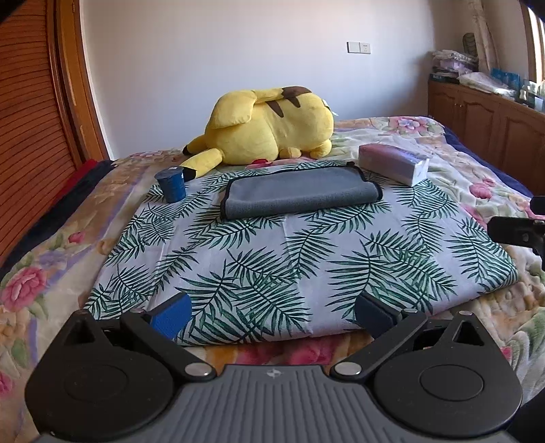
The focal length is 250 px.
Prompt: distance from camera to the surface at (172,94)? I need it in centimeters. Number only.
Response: 140.8

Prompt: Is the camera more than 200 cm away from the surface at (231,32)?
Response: no

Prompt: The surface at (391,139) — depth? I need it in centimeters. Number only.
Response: 78.9

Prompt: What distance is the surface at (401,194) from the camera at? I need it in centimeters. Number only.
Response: 45.2

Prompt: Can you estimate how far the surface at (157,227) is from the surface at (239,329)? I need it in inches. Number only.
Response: 11.4

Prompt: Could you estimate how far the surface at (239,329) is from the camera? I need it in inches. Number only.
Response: 9.9

